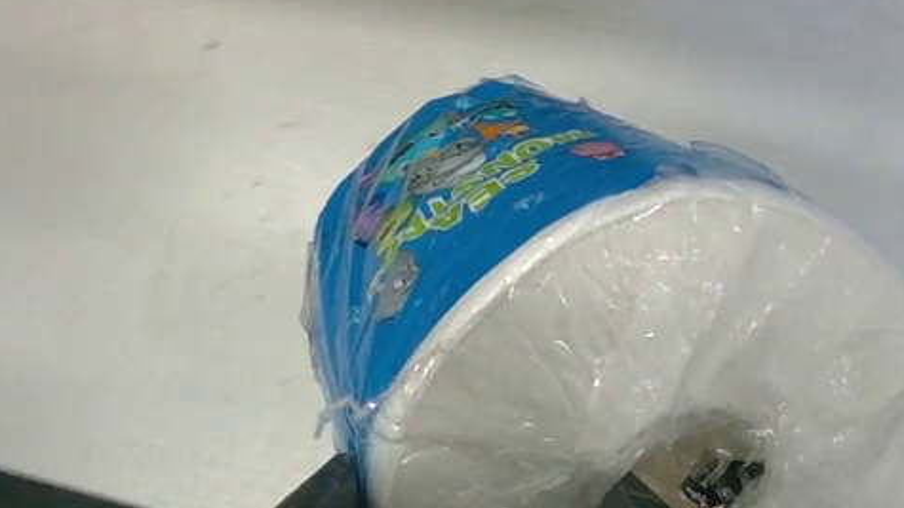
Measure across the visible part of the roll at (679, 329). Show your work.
Real size ≈ 8.8 cm
Edge pixels: (364, 481), (863, 242)
Size in pixels = √((863 − 364)² + (481 − 242)²) = 553 px
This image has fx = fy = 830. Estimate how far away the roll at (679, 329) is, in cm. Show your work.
Distance from the camera = focal length × real size / size in pixels = 830 × 8.8 / 553 = 13.2 cm
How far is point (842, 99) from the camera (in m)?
0.38
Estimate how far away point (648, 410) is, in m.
0.13
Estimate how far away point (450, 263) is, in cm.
12.5
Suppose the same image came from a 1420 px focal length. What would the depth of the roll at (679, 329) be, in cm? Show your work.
Distance from the camera = focal length × real size / size in pixels = 1420 × 8.8 / 553 = 22.6 cm
